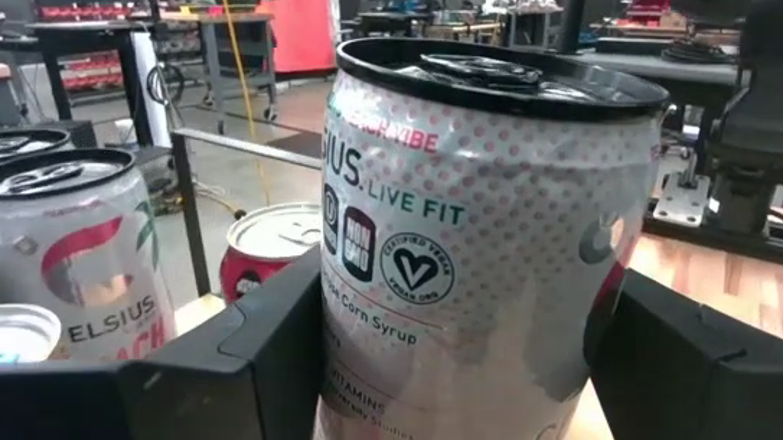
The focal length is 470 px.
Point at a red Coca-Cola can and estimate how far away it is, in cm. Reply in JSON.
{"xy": [279, 231], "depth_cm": 20.8}
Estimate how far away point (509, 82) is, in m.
0.077
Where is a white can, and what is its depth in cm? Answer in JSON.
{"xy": [493, 142], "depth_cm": 5.6}
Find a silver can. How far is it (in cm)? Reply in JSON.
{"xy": [61, 209], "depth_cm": 16.3}
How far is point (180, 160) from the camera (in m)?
0.332
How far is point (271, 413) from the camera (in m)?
0.068
